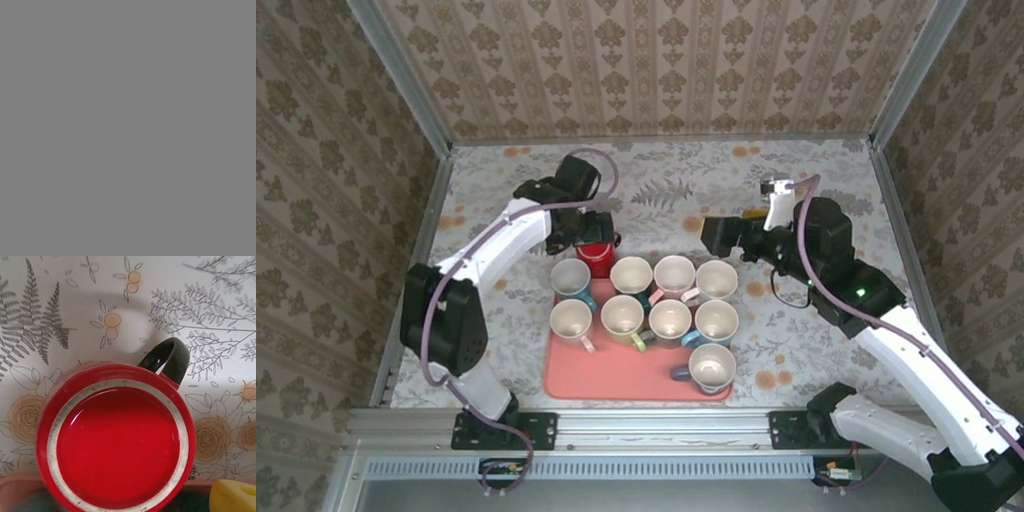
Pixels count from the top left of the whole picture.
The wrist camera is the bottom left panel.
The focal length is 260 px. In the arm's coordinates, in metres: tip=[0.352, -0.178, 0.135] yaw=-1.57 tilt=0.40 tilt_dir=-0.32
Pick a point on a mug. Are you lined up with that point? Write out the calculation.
Mug: at (115, 441)
Going straight down, the gripper lands at: (89, 463)
Offset right in the picture ≈ 0.013 m
Offset up in the picture ≈ 0.011 m
Picture right, in the arm's axes = (cos(yaw), sin(yaw)) = (cos(-1.57), sin(-1.57)) = (0.001, -1.000)
Picture up, in the arm's axes = (-sin(yaw), cos(yaw)) = (1.000, 0.001)
Move = offset right × picture right + offset up × picture up = 0.013 × (0.001, -1.000) + 0.011 × (1.000, 0.001) = (0.011, -0.013) m
Target = tip + move = (0.352, -0.178) + (0.011, -0.013) = (0.363, -0.191) m
Distance to move = √(0.011² + (-0.013)²) = 0.017 m
Lined up (within 0.02 m)? 0.017 < 0.02, so yes
